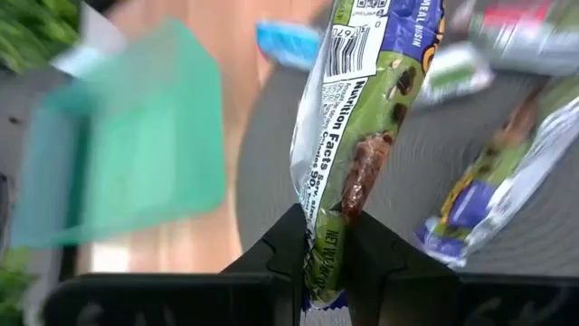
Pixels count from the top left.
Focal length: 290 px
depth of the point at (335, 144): 8 cm
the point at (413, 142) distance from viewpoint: 20 cm
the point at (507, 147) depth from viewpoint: 16 cm
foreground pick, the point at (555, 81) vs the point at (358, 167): The point at (358, 167)
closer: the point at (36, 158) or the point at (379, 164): The point at (379, 164)
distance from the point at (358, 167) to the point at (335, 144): 1 cm
